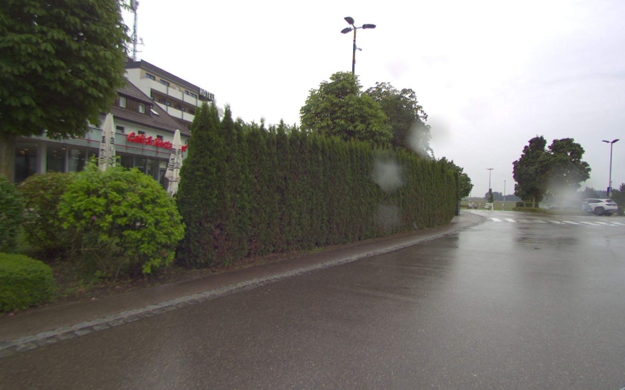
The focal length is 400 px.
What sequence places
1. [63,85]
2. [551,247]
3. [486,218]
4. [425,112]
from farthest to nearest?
[425,112]
[486,218]
[551,247]
[63,85]

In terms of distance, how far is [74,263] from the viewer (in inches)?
259

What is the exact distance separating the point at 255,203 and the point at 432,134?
21069 mm

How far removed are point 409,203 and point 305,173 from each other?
264 inches

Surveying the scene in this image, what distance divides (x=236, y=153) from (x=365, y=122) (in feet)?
32.5

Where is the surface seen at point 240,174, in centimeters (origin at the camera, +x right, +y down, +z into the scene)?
(-141, -40, 781)

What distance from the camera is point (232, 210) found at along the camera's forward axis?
7.56 m

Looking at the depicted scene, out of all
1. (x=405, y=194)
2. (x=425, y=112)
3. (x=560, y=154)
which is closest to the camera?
(x=405, y=194)

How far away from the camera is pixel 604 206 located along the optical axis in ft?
128

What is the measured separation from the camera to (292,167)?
931 centimetres

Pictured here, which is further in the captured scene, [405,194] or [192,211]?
[405,194]

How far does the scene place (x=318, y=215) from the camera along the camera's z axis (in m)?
10.2

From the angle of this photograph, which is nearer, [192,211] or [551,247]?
[192,211]

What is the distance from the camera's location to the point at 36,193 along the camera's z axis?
274 inches

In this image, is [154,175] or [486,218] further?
[486,218]

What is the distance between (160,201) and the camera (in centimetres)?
634

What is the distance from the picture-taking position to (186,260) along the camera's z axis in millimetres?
7167

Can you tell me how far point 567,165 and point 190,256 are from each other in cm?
4021

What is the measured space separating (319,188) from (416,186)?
6826 millimetres

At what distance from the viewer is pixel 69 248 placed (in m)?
6.07

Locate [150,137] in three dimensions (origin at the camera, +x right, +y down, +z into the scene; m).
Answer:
(-9.20, -3.18, 22.62)

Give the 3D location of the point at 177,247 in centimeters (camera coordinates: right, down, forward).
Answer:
(-245, 91, 719)

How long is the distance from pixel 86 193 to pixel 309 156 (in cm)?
529
